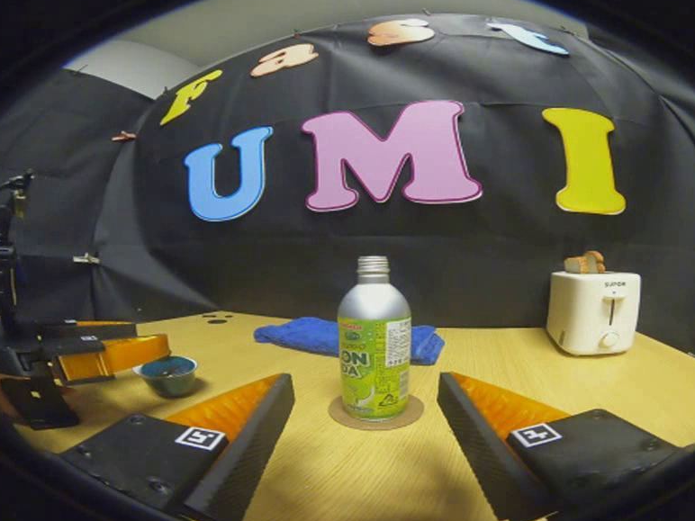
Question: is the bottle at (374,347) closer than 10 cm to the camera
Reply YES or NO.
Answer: NO

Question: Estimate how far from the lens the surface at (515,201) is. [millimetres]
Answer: ~447 mm

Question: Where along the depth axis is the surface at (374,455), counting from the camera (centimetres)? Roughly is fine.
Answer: ~16 cm

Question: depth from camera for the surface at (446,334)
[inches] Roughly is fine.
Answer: ~20 in

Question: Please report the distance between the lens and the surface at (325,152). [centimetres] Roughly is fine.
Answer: ~53 cm

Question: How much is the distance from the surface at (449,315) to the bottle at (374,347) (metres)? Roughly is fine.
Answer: ~0.39 m

